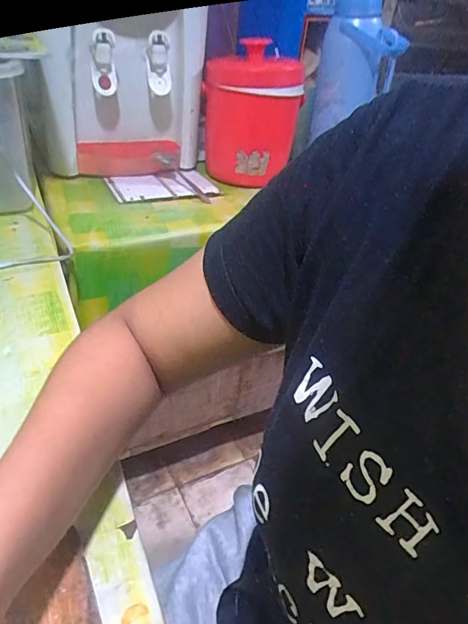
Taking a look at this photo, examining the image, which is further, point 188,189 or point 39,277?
point 188,189

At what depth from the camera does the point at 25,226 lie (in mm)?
655

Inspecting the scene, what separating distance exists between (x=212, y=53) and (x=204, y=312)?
0.842 m

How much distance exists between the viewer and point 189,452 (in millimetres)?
1214

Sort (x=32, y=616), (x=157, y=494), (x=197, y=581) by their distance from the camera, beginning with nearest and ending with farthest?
(x=32, y=616) < (x=197, y=581) < (x=157, y=494)

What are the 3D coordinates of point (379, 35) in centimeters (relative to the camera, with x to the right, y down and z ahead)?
(30.8, -58.4, 95.0)

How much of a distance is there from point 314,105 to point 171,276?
0.845 m

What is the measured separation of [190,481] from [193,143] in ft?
2.759

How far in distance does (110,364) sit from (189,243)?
1.522 ft

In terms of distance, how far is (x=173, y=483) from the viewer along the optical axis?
1.167 meters

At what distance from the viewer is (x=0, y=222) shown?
26.28 inches

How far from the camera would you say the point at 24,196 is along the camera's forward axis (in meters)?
0.668

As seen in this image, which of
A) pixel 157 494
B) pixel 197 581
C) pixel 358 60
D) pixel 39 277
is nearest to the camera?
pixel 197 581

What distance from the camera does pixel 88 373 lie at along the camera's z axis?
298 mm

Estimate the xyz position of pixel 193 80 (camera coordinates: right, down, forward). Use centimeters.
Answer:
(-8.3, -47.4, 91.9)

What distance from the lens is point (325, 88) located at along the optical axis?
997mm

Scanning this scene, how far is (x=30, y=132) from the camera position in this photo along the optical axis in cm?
101.7

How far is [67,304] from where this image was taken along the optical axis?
0.528 meters

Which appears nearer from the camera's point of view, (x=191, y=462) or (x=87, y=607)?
(x=87, y=607)

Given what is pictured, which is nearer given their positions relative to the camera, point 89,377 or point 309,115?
point 89,377

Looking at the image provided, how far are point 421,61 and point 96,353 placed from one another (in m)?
0.274

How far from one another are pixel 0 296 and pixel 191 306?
0.324 metres

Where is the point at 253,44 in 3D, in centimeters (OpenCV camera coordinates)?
(4.0, -55.8, 93.7)
